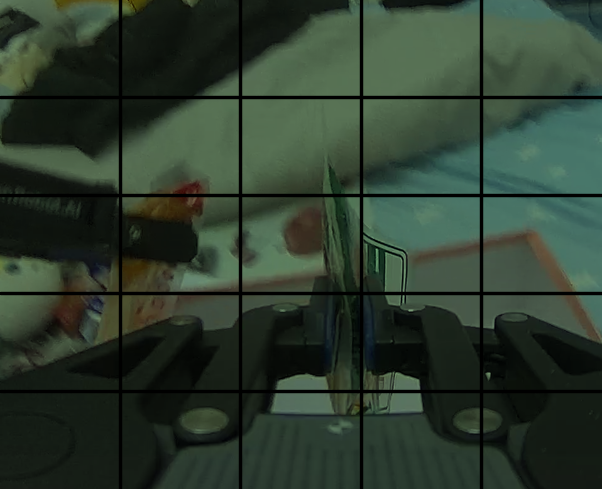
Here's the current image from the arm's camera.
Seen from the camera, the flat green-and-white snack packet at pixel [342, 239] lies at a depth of 13.4 centimetres.
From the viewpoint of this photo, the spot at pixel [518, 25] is 68.2 centimetres away.
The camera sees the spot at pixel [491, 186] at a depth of 59.3 centimetres.
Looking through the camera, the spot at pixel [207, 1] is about 90.4 centimetres away.
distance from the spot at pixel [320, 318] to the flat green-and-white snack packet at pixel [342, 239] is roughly 3.6 centimetres
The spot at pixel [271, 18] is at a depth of 81.2 centimetres.
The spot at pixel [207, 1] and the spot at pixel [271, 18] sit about 20.2 centimetres from each other.
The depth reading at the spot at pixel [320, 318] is 10.4 centimetres.
